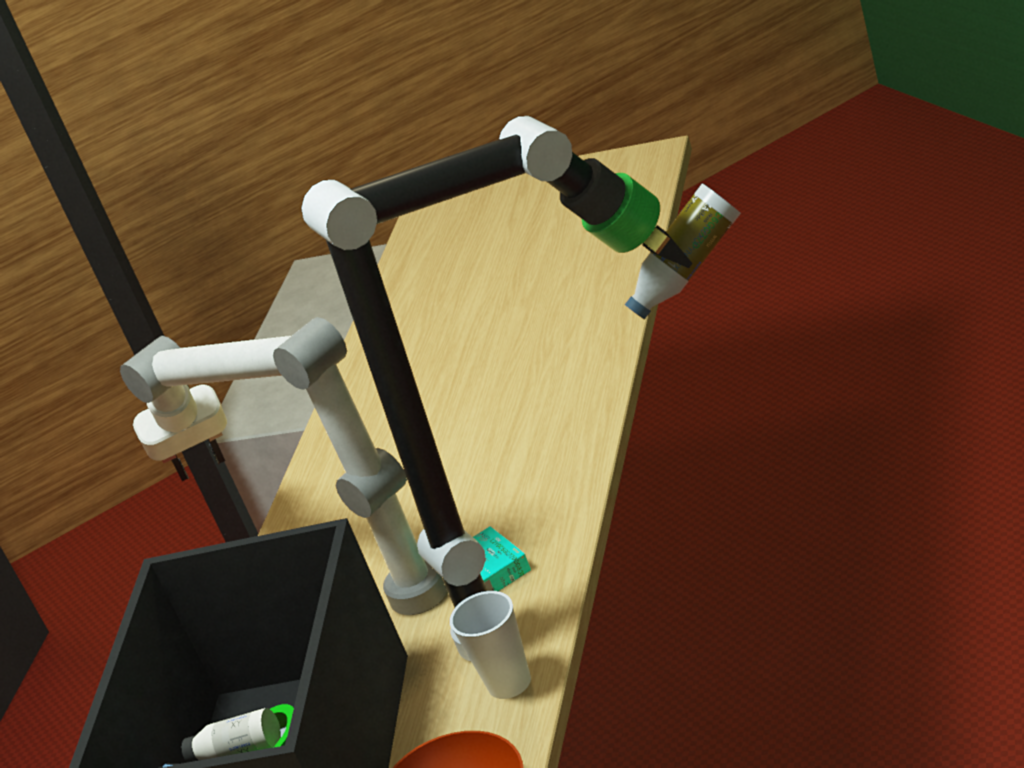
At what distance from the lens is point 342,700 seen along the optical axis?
6.889 ft

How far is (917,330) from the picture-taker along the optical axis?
13.793ft

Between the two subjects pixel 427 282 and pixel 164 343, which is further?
pixel 427 282

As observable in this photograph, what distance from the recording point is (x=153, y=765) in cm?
218.5

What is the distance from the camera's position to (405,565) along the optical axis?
2.395 meters

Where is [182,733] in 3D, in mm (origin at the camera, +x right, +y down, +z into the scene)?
(-390, 413, 2277)

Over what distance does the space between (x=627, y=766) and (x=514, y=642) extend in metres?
1.246

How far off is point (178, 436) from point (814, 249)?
2.415m

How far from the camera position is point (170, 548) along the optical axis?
14.387 feet

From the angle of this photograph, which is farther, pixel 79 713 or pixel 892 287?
pixel 892 287

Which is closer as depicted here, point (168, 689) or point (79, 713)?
point (168, 689)

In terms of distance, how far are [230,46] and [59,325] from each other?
29.23 inches

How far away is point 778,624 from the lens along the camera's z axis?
355.9 centimetres

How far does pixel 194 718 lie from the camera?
231.9 centimetres

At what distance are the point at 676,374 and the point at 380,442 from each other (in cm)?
167.0

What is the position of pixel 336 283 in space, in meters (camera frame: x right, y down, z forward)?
(-0.372, -0.213, 4.084)

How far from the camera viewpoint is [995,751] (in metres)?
3.148
